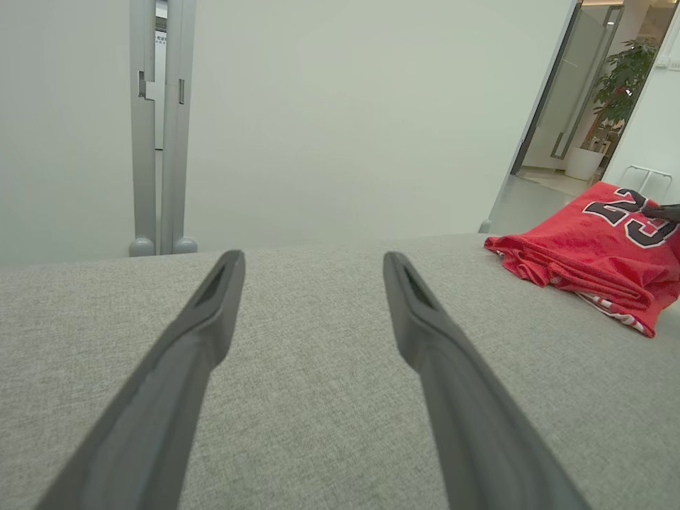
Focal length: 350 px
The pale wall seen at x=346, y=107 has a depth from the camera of 66 centimeters.
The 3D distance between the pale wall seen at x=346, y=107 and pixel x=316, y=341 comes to 56 centimeters.
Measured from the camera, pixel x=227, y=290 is 8 centimeters away.
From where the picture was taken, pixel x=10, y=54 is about 36 centimeters away.
